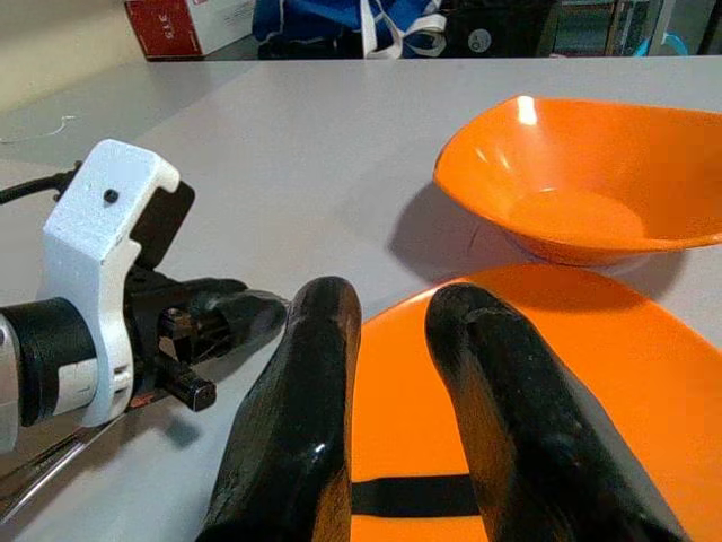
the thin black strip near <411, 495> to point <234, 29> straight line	922 millimeters
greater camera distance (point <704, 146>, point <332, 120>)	point <332, 120>
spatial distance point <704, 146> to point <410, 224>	187 millimeters
